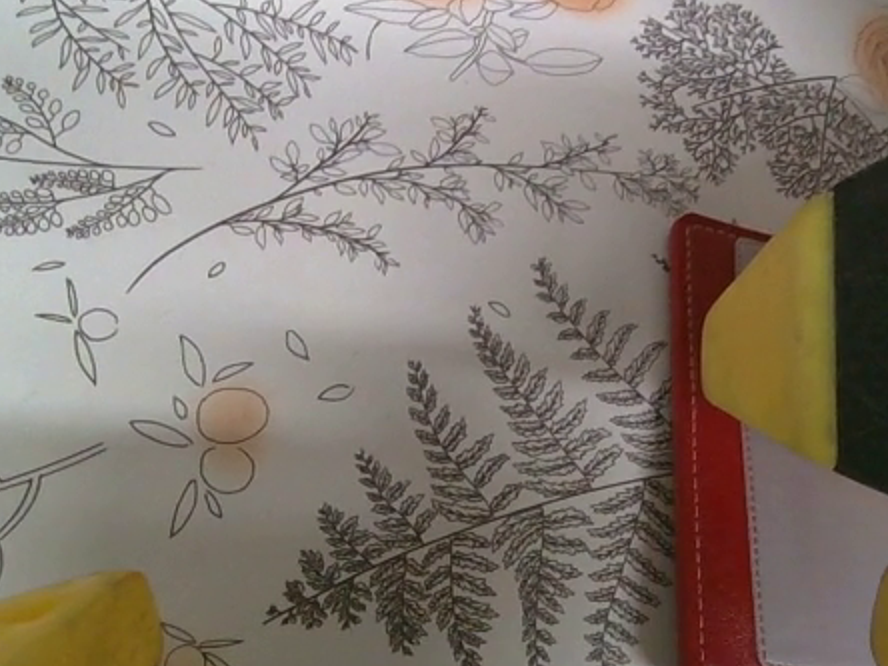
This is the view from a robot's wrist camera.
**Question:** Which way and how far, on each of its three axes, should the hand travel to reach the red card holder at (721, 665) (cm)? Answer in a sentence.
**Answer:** I'd say 3.9 cm right, 5.1 cm down and 3.4 cm forward.

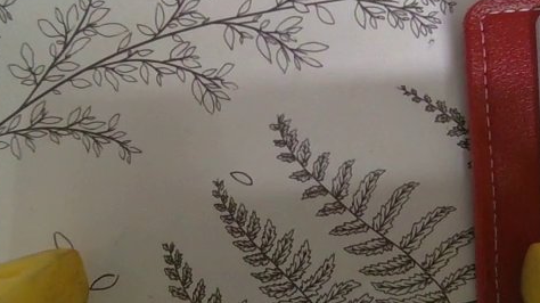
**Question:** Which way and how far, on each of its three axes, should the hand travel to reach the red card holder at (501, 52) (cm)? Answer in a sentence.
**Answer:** I'd say 4.2 cm right, 4.1 cm up and 2.1 cm forward.

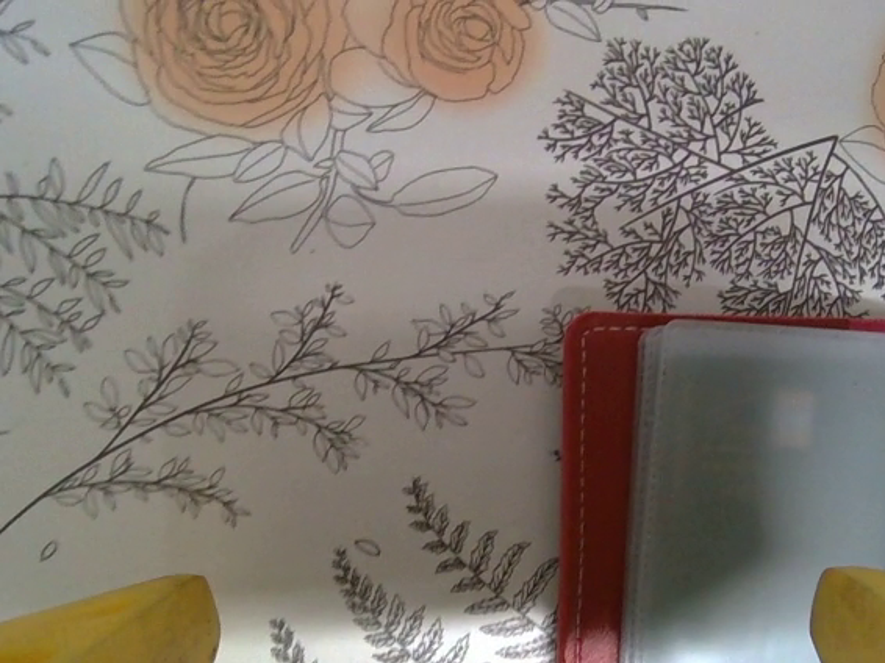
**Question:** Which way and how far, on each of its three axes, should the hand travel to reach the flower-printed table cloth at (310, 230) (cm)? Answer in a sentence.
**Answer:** I'd say 3.9 cm left, 4.6 cm up and 4.6 cm forward.

